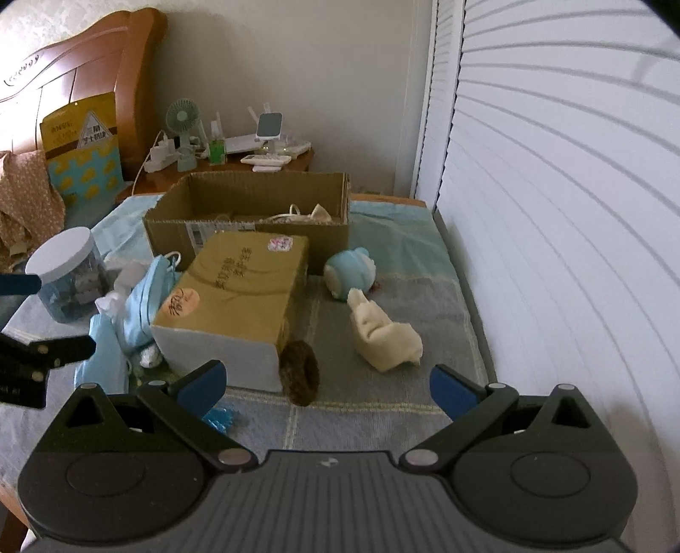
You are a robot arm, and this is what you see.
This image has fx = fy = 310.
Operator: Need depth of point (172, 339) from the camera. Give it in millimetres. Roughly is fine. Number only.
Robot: 202
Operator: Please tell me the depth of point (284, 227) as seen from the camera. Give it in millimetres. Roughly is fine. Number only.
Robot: 297
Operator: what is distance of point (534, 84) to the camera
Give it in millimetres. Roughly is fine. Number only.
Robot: 180
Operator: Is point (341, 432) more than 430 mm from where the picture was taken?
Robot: No.
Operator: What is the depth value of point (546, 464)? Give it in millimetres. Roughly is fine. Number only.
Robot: 45
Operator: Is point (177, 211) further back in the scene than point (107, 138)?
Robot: No.
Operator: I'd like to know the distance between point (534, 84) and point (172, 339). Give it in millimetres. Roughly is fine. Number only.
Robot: 350
